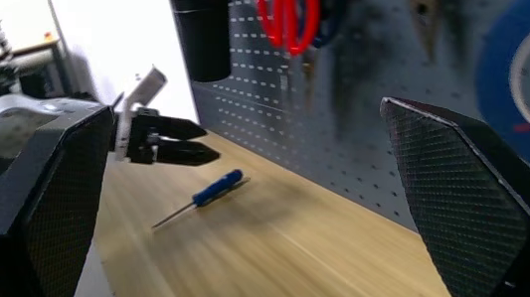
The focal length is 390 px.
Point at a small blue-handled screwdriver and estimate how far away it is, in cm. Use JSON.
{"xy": [233, 180], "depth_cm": 57.9}
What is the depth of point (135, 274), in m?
0.465
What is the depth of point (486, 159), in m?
0.067
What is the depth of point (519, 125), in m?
0.215
